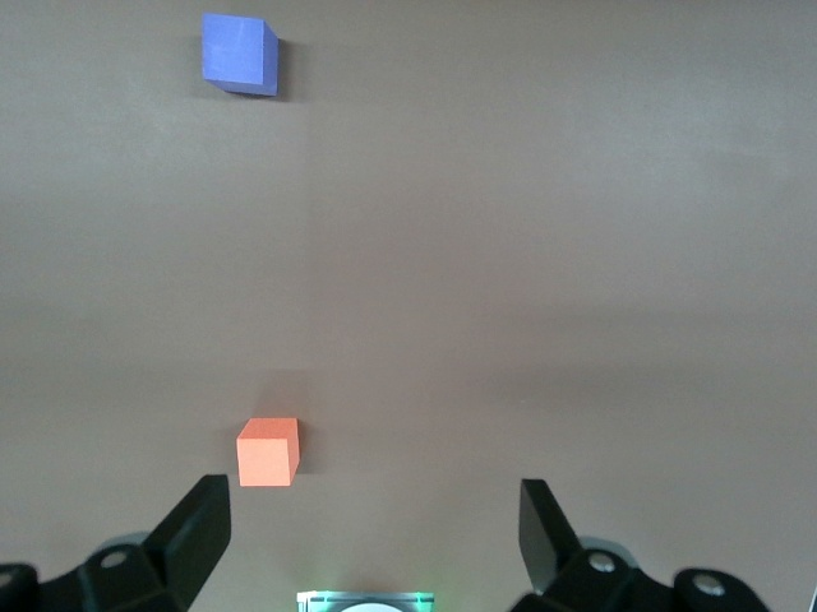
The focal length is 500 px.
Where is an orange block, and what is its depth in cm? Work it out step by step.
Location: (268, 453)
Edge pixels: (268, 418), (268, 486)
Apparent span = 486 - 418 = 68 px
Real span ≈ 8.2 cm
Distance = focal length × real span / apparent span = 500 × 8.2 / 68 = 60.3 cm
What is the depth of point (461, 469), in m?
0.665
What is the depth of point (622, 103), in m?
0.565
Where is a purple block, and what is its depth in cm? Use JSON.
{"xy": [239, 54], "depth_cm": 48.3}
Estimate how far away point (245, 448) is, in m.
0.583
